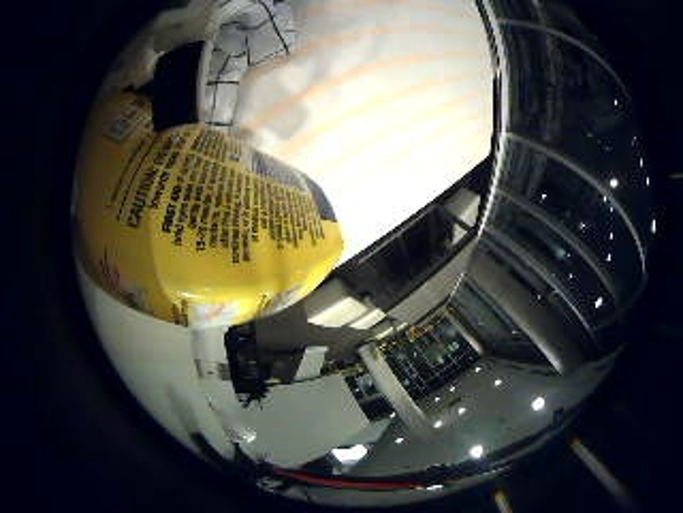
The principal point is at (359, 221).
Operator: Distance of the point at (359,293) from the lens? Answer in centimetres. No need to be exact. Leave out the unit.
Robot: 194
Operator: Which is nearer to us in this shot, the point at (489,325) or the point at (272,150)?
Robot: point at (272,150)
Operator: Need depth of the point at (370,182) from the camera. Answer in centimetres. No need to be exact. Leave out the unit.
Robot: 35
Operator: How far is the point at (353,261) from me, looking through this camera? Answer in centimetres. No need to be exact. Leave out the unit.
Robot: 151
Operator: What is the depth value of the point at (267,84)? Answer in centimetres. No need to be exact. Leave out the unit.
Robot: 17
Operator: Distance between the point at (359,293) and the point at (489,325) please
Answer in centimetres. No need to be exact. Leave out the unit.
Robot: 400
